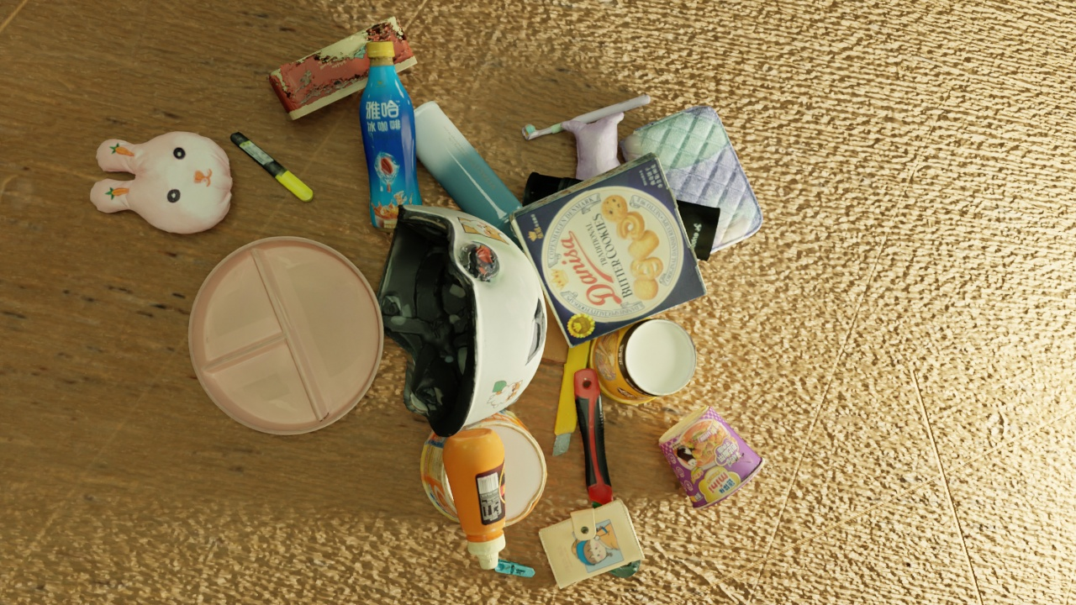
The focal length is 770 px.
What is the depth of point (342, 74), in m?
0.89
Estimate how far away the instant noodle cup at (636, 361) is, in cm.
97.4
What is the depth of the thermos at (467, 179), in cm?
96.1
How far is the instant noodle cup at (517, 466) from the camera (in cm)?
91.8
